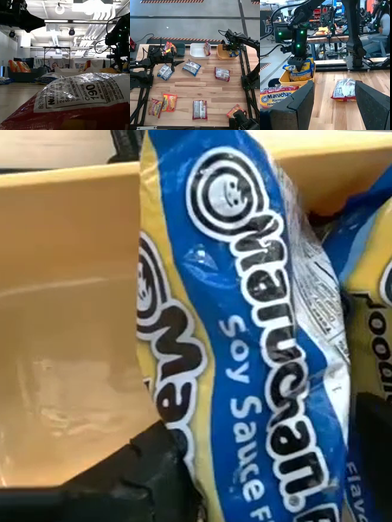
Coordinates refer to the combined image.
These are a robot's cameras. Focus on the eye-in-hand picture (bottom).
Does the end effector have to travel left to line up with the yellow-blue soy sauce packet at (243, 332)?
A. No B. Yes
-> B. Yes
